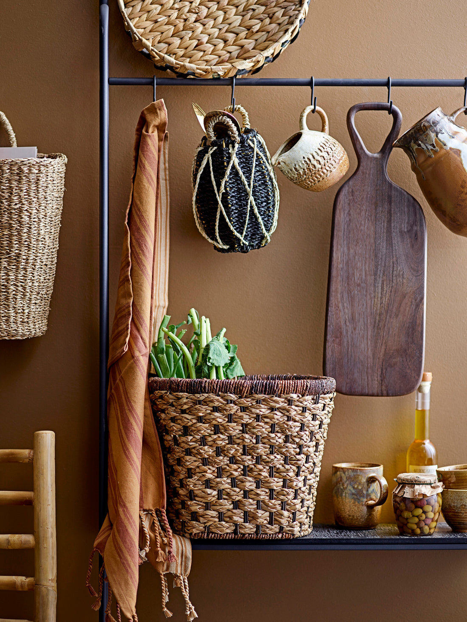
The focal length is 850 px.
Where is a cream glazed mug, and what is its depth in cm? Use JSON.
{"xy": [312, 156], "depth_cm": 129.2}
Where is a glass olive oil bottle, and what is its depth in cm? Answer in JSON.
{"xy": [422, 441], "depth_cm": 135.3}
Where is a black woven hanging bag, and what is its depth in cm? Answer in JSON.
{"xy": [233, 185], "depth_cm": 126.2}
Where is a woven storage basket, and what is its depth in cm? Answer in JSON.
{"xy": [242, 452], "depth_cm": 120.0}
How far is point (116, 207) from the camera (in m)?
1.412
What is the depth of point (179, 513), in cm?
123.3
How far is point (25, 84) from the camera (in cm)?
141.4
